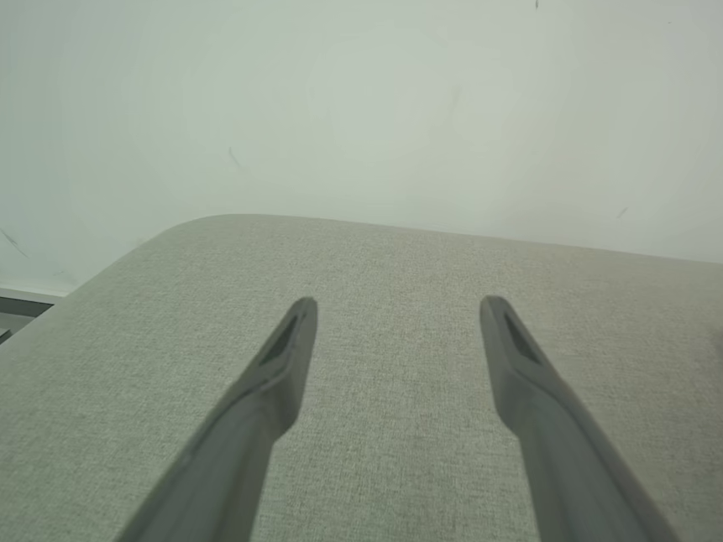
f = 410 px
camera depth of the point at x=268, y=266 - 380 mm
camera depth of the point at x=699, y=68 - 482 mm
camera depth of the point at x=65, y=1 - 596 mm
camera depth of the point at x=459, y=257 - 394 mm
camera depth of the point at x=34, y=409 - 242 mm
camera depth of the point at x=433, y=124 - 574 mm
